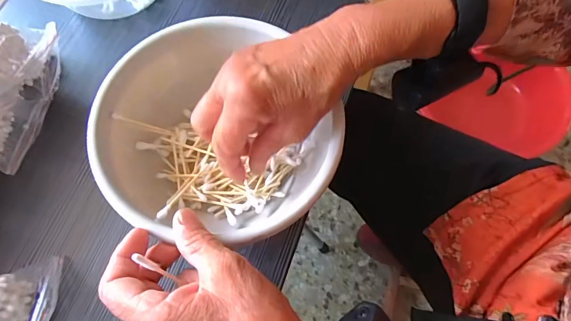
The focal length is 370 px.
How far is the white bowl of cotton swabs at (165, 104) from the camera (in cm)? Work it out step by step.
Opposite edges: (87, 127), (345, 127)
True size ~ 21.6 cm
Size in pixels = 345 - 87 = 258 px
Depth = focal length * true size / size in pixels = 370 * 21.6 / 258 = 31.0 cm
